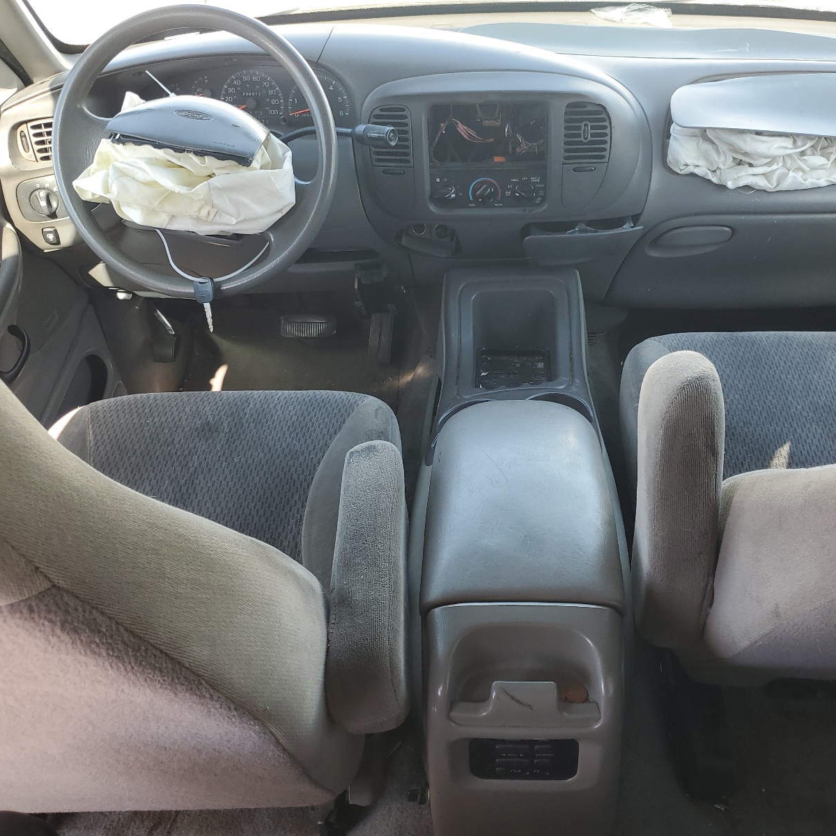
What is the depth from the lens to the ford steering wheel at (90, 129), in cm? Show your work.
Edges: (200, 5), (200, 302)
Real size across the line of sight ≈ 40.5 cm
Apparent size = 302 - 5 = 297 px
Focal length ≈ 840 px
Distance from the camera = focal length · real size / apparent size = 840 · 40.5 / 297 = 114.5 cm
